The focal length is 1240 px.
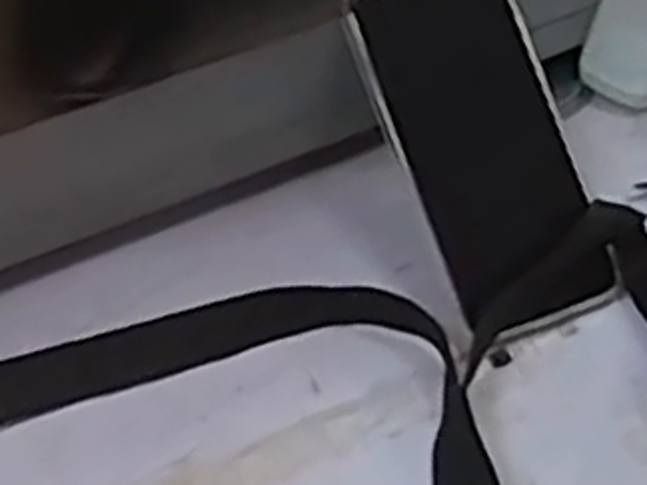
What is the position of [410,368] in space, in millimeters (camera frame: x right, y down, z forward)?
(36, 52, 516)

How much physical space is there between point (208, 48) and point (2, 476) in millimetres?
194

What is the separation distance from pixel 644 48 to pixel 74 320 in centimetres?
30.7

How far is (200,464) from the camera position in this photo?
0.490 m

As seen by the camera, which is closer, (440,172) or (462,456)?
(462,456)

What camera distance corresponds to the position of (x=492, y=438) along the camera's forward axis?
49.5cm

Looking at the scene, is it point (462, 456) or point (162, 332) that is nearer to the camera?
point (462, 456)

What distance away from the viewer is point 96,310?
0.555 meters

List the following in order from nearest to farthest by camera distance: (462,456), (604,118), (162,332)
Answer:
1. (462,456)
2. (162,332)
3. (604,118)

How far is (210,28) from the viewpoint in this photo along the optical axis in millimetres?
531

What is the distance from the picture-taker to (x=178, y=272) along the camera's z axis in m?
0.572

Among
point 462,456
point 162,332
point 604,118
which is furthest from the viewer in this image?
point 604,118

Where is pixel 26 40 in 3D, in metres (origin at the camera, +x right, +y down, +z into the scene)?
(-0.124, -0.084, 0.517)

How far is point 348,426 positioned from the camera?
0.499 metres

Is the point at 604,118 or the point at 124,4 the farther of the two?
the point at 604,118

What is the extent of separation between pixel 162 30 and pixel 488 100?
14.5 cm

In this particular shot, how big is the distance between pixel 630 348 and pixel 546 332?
36mm

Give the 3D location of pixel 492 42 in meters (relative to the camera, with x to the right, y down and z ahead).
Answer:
(0.075, -0.089, 0.547)

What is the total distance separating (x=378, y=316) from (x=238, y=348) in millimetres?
61

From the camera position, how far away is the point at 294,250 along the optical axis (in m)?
0.571

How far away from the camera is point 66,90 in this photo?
50.6 cm

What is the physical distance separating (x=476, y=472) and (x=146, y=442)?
13.4 cm

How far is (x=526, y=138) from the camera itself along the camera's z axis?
1.783 ft
